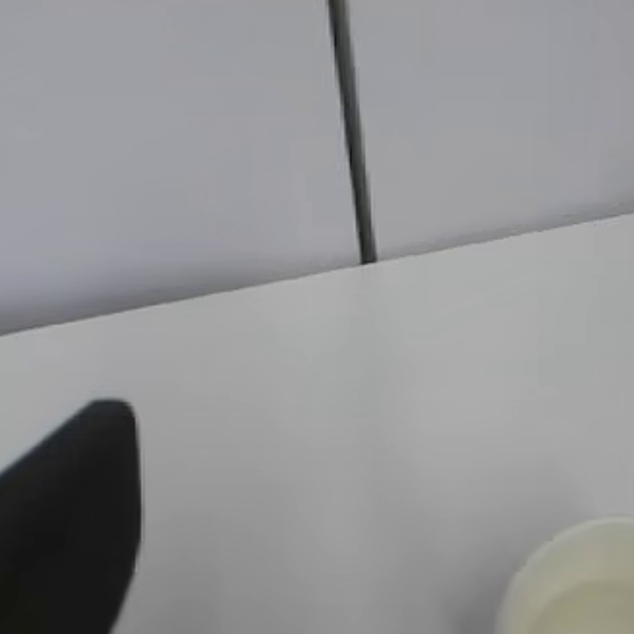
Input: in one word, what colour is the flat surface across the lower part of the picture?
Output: white
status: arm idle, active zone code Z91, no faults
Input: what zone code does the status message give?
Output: zone code Z91
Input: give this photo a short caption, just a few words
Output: pale round container on a white surface
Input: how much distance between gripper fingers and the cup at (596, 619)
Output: The cup at (596, 619) is located 21.9 cm from the end effector's fingertips.
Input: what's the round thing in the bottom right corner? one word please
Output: cup
